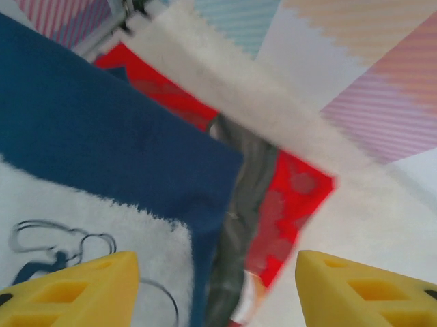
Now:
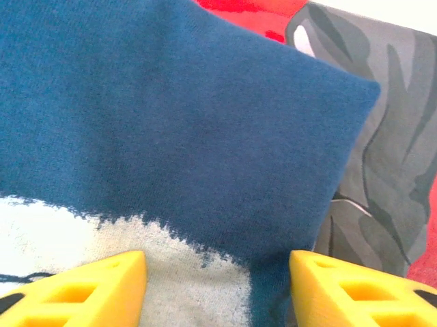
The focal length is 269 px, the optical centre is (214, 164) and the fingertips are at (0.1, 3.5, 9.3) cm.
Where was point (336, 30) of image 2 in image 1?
[229, 131]
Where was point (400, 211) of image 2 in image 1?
[248, 216]
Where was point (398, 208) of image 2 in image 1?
[248, 215]
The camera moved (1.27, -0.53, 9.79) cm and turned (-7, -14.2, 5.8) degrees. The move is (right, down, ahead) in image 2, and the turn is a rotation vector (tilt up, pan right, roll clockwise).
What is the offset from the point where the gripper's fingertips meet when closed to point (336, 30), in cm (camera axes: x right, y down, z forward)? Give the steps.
Same point in image 1: (229, 131)
Lens distortion: small
Without the rotation = (229, 131) rotated by (7, 14.2, -5.8) degrees = (294, 90)
Disparity in y = 90 − 30 = 60 px
Pixels from centre = 90 − 164 = -74 px
Depth = (focal length × move down − pixels from centre × move ahead) / disparity = (269 × (-0.53) − (-74) × 9.79) / 60 = (-142.57 − (-724.46)) / 60 = 581.89 / 60 = 9.7 cm
Right of the camera = (x − centre x) × depth / focal length = (336 − 214) × 9.7 / 269 = 4.4 cm
Down from the camera = (y − centre y) × depth / focal length = (30 − 164) × 9.7 / 269 = -4.8 cm
Offset = (right, down, depth) − fingertips = (4.4, -4.8, 9.7) − (0.1, 3.5, 9.3) = (4.3, -8.3, 0.4) cm
Between the fingers? no
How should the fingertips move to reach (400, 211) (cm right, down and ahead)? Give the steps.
Same point in image 1: (248, 216)
Lens distortion: small
Without the rotation = (248, 216) rotated by (7, 14.2, -5.8) degrees = (322, 177)
Disparity in x = 322 − 400 = -78 px
Pixels from centre = 322 − 214 = 108 px
Depth = (focal length × move right − pixels from centre × move ahead) / disparity = (269 × 1.27 − 108 × 9.79) / (-78) = (341.63 − 1057.32) / (-78) = -715.69 / (-78) = 9.2 cm
Right of the camera = (x − centre x) × depth / focal length = (400 − 214) × 9.2 / 269 = 6.4 cm
Down from the camera = (y − centre y) × depth / focal length = (211 − 164) × 9.2 / 269 = 1.6 cm
Offset = (right, down, depth) − fingertips = (6.4, 1.6, 9.2) − (0.1, 3.5, 9.3) = (6.3, -1.9, -0.1) cm
Between the fingers? no
